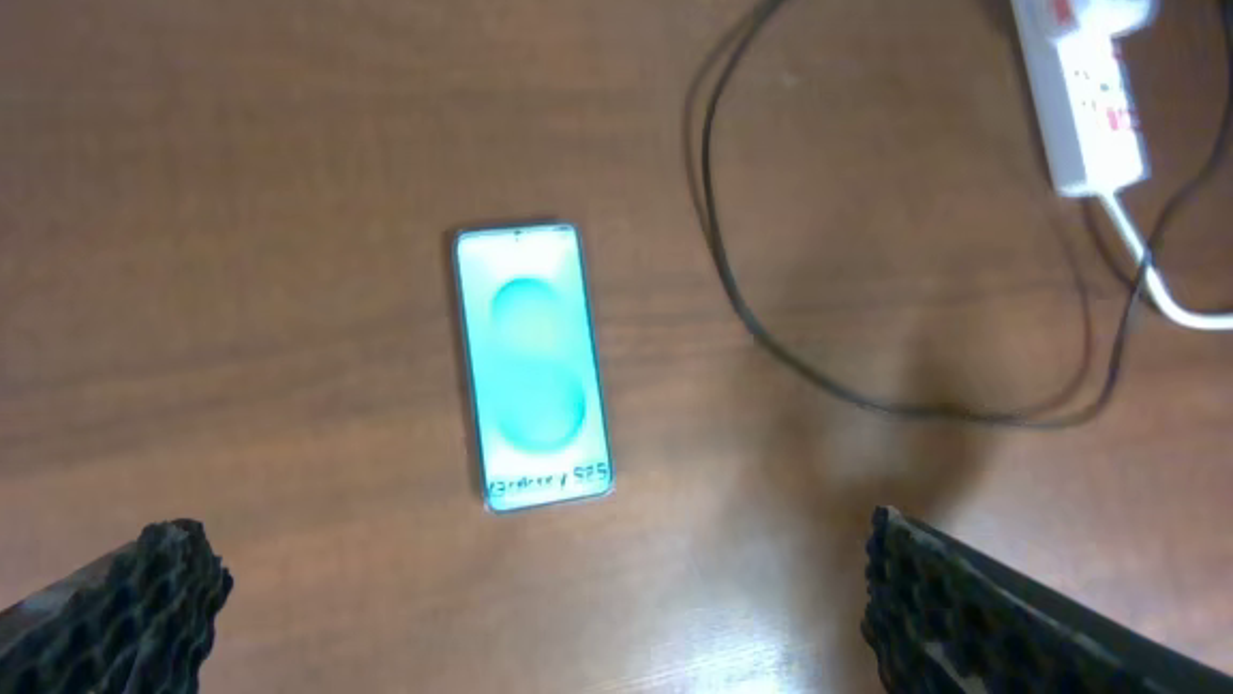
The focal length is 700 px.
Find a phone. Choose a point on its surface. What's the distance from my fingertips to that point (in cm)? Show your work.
Where the fingertips would meet: at (542, 555), depth ~ 9.5 cm
Phone: at (516, 264), depth ~ 37.6 cm
Ahead = object depth - fingertip depth = 37.6 - 9.5 = 28.1 cm
Right of the fingertips ~ -1.7 cm
Down from the fingertips ~ -5.8 cm
Distance = sqrt(ahead**2 + right**2 + down**2) = sqrt(28.1**2 + (-1.7)**2 + (-5.8)**2) = 28.7 cm
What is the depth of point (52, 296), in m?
0.322
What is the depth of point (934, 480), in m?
0.436
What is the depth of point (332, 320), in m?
0.354
